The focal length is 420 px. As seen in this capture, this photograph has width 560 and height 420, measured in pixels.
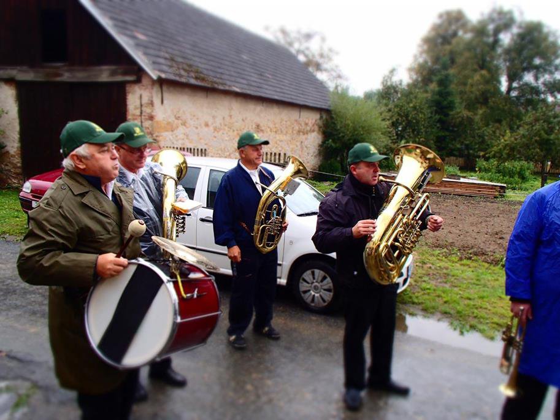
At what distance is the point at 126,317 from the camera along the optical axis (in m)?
2.39

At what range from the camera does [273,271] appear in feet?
13.6

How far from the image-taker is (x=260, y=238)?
388 cm

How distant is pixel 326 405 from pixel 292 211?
2.47 metres

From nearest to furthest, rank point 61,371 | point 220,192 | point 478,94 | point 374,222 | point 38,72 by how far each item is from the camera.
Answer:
point 61,371, point 374,222, point 220,192, point 38,72, point 478,94

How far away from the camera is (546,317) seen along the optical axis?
252 centimetres

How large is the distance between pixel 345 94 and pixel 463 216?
11921mm

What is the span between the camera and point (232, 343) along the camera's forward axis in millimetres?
4000

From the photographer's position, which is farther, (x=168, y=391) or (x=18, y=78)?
(x=18, y=78)

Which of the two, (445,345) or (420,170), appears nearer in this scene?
(420,170)

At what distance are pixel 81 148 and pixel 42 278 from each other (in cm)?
75

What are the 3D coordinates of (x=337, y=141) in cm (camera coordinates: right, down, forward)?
(271, -326, 2012)

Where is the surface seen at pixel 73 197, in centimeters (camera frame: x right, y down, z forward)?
(-115, -7, 238)

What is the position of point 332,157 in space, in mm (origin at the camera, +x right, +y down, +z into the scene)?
(2554, -2554, 20531)

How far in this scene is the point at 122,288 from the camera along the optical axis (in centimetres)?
241

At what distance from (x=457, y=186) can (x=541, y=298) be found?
38.2 ft

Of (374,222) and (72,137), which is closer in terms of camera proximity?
(72,137)

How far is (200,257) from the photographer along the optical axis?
2684mm

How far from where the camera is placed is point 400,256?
127 inches

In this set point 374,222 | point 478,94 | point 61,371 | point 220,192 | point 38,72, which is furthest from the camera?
point 478,94

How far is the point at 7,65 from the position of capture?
12.8 metres

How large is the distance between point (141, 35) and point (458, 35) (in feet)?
112

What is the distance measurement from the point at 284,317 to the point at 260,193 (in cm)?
156
